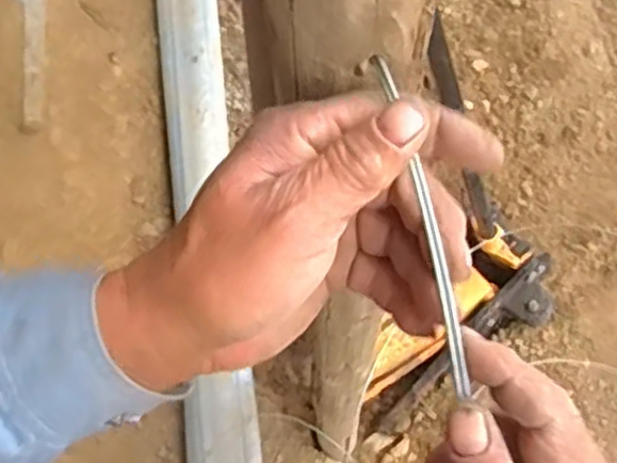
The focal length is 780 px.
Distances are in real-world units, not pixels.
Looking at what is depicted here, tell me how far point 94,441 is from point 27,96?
2.509ft

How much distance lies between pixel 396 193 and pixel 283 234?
5.7 centimetres

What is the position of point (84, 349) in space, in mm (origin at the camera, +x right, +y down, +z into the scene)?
(-83, 44, 294)

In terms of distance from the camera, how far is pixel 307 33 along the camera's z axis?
279 mm

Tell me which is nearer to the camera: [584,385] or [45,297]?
[45,297]

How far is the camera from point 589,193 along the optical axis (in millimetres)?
1842

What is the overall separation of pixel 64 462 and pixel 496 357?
1428 mm

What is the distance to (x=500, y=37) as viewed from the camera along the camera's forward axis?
195.8 cm

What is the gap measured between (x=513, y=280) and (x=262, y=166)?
4.697ft

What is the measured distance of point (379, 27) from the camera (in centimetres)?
27.4

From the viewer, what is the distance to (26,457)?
12.89 inches

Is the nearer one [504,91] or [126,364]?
[126,364]

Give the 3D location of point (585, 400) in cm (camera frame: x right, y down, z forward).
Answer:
(60.4, 36.8, 169.2)

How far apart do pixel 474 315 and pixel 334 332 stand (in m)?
0.998

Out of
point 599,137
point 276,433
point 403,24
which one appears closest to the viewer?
point 403,24

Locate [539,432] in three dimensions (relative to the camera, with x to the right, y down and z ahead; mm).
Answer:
(82, 71, 277)

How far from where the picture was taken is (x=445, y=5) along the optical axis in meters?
2.101

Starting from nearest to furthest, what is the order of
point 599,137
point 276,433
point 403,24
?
1. point 403,24
2. point 276,433
3. point 599,137

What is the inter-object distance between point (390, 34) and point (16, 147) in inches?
67.95

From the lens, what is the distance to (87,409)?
316 millimetres

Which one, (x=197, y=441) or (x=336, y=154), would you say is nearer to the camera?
(x=336, y=154)

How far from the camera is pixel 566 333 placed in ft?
5.679

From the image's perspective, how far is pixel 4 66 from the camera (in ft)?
6.209
